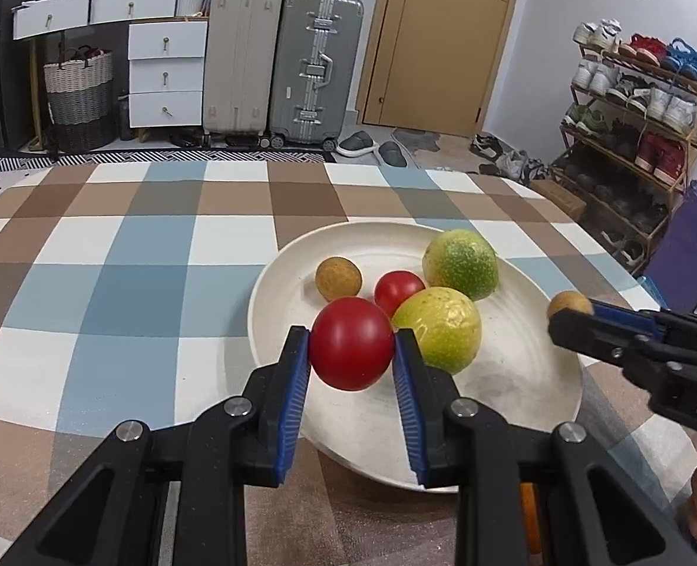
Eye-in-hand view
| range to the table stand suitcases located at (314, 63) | 154cm |
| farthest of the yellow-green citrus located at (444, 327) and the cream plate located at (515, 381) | the cream plate |
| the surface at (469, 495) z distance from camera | 6cm |
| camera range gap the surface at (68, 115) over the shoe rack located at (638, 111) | 19cm |
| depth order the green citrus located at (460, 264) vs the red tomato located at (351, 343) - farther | the green citrus |
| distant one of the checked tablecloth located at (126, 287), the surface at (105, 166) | the surface at (105, 166) |
